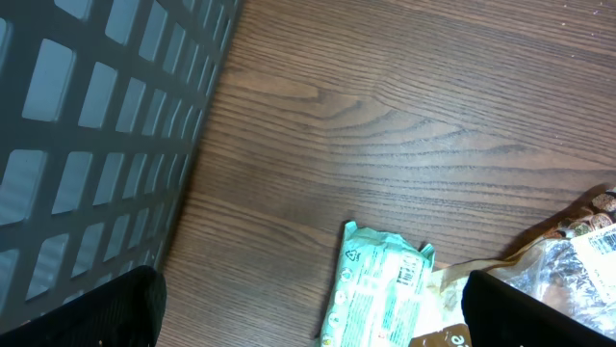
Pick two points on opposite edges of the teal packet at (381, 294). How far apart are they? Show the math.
Physical size ~ 7.2 cm
Endpoints: (334, 283), (420, 304)
Size in pixels = sqrt((420 - 334)**2 + (304 - 283)**2) = 89 px
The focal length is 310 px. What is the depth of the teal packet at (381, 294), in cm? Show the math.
Depth = focal length * physical size / size in pixels = 310 * 7.2 / 89 = 25.1 cm
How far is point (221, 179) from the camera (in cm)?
28.9
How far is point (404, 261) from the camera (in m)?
0.26
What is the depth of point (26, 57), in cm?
9.2
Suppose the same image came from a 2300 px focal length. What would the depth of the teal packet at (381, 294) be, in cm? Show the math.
Depth = focal length * physical size / size in pixels = 2300 * 7.2 / 89 = 186.1 cm
